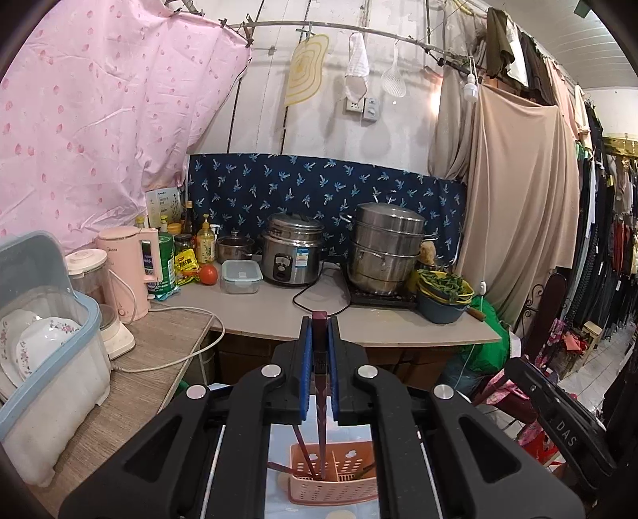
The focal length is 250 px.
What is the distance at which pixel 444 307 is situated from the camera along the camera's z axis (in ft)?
2.607

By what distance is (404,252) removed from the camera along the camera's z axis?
0.849 metres

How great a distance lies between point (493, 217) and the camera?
40.14 inches

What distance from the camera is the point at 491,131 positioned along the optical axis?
90.1 centimetres

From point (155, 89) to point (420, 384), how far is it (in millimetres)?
1671

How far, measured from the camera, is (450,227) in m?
1.118

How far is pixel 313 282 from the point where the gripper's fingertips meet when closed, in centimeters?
90.5

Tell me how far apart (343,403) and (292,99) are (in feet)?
3.671

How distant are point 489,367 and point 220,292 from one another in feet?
4.017

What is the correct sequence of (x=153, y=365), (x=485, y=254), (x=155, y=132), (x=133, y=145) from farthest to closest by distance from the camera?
(x=485, y=254) → (x=155, y=132) → (x=133, y=145) → (x=153, y=365)

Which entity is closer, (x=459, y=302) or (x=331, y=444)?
(x=331, y=444)

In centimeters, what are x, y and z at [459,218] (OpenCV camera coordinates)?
(73.4, -21.0, 112.3)

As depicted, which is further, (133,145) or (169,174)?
(169,174)

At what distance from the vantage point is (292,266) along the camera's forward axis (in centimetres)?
92.6

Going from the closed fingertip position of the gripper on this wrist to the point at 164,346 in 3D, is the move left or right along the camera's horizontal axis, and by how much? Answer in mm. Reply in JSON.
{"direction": "left", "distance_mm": 377}

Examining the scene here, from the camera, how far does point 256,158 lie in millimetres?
1063

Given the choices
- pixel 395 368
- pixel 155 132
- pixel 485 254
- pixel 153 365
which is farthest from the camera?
pixel 485 254

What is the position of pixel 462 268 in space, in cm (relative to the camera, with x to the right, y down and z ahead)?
(75.7, 5.3, 114.0)

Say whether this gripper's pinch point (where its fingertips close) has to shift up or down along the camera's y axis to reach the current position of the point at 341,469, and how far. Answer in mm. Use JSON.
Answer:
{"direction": "down", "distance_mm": 315}

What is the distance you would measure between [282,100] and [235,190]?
0.539 m

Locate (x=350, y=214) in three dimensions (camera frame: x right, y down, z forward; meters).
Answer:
(0.151, -0.215, 1.173)

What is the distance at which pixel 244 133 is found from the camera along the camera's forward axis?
3.656ft

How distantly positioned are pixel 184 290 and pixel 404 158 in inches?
48.78

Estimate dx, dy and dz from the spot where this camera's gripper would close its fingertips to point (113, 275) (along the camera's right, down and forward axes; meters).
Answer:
(-0.505, 0.007, 0.313)

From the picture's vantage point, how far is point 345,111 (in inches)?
43.75

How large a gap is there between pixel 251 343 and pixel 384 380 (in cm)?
83.1

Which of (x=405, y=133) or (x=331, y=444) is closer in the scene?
(x=331, y=444)
